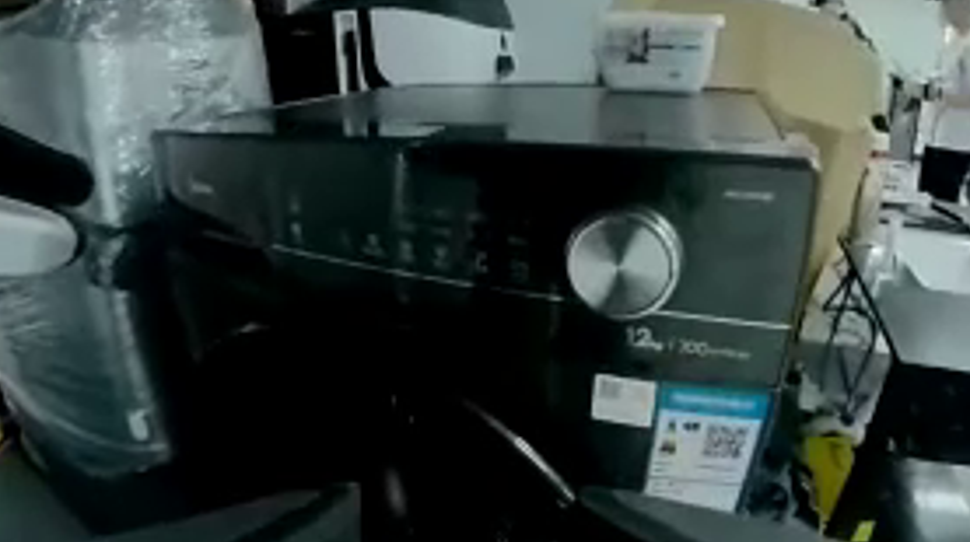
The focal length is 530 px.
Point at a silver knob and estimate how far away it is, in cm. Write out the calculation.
Position in the image: (621, 260)
Opposite edges: (565, 264), (681, 264)
Size in the image = 681 − 565 = 116 px
Physical size ≈ 6.4 cm
Depth = focal length × physical size ÷ size in the image = 530 × 6.4 ÷ 116 = 29.2 cm
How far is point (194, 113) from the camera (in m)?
0.849
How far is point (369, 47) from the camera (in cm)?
133.7
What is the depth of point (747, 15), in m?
1.011
